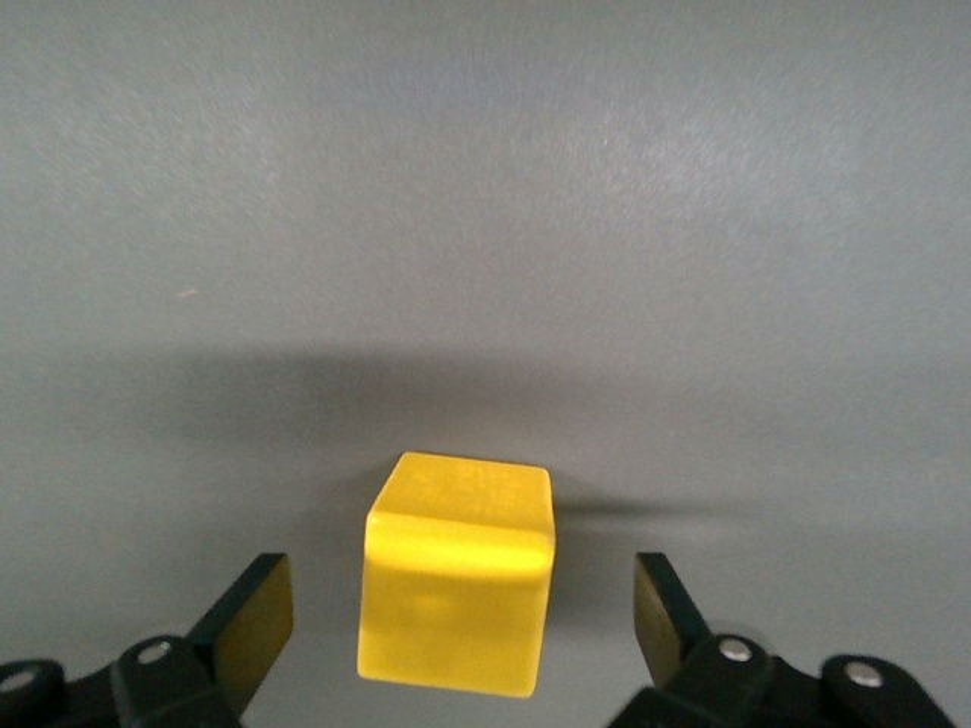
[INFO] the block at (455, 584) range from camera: 14 centimeters.
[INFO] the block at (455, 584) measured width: 5 centimeters.
